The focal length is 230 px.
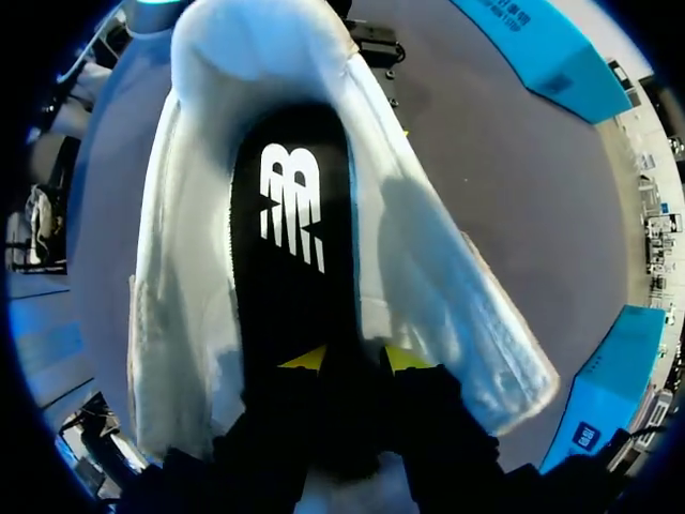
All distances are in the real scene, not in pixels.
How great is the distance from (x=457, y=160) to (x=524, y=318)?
148 mm

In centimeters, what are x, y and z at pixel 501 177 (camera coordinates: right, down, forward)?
(12.2, -7.3, 15.2)

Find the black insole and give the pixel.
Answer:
[288,245]

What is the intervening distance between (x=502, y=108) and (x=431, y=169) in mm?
135

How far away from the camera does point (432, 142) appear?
0.144 m

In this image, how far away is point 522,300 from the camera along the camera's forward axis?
156mm

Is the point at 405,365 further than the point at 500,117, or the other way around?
the point at 500,117

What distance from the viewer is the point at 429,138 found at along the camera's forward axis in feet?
0.471

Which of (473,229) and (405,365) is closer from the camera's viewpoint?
(405,365)

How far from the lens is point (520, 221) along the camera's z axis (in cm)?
15.5

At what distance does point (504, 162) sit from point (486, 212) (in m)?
0.059

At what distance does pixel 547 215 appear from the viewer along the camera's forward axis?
0.161 metres

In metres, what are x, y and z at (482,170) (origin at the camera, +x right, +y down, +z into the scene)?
(0.100, -0.074, 0.150)

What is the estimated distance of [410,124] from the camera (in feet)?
0.465

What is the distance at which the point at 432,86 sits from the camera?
144 mm

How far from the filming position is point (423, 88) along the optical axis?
143 mm

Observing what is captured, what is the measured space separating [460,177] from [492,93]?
0.433ft

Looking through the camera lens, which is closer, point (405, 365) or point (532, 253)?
point (405, 365)
